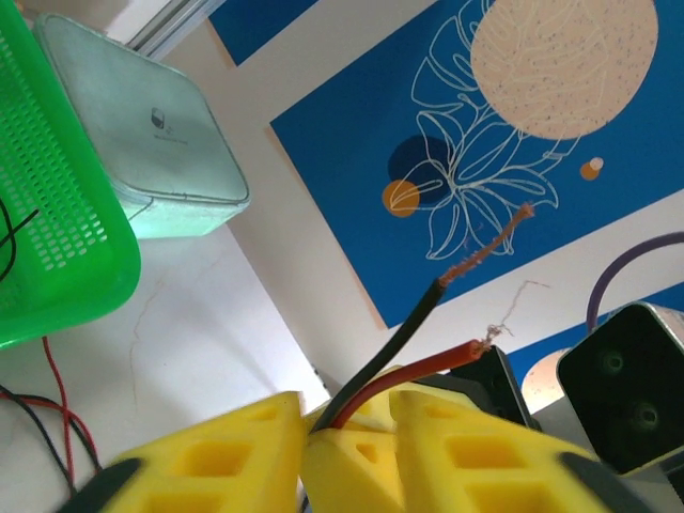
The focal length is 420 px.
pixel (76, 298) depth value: 0.334 meters
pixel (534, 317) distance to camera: 0.675 meters
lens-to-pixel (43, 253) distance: 0.377 meters
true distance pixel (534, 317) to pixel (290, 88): 0.552 meters
